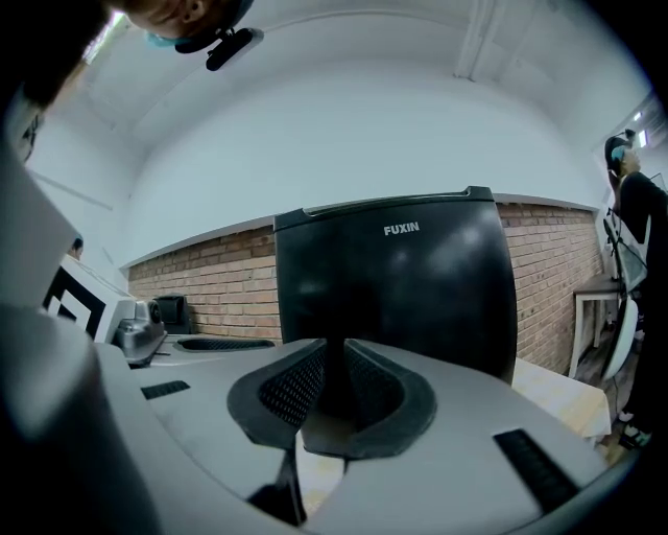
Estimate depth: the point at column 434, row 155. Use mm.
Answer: 620
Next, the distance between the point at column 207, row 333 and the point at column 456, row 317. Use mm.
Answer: 1152
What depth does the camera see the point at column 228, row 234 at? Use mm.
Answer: 773
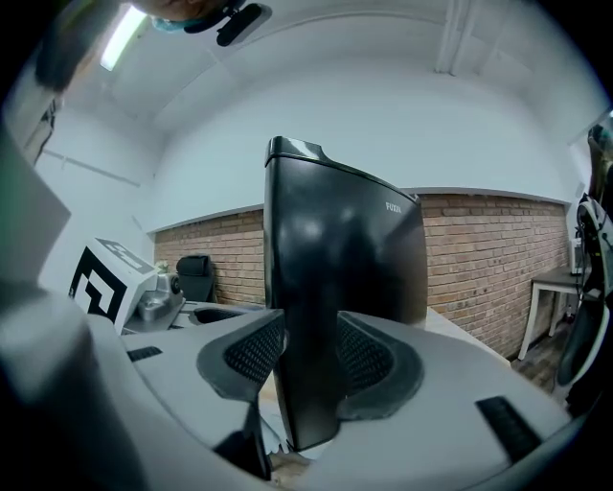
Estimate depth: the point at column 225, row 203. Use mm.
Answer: 1007
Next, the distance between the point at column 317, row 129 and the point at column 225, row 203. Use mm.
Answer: 859
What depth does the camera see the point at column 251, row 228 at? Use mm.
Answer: 1058
